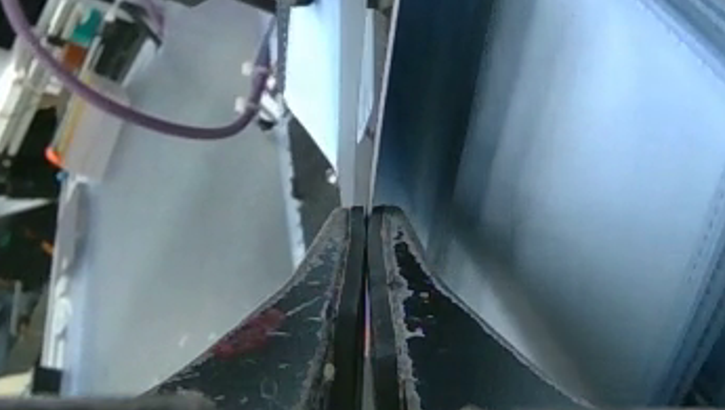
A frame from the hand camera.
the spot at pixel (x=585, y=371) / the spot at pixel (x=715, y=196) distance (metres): 0.035
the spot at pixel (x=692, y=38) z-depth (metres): 0.091
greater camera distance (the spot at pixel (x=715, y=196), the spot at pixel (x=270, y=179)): spot at pixel (x=270, y=179)
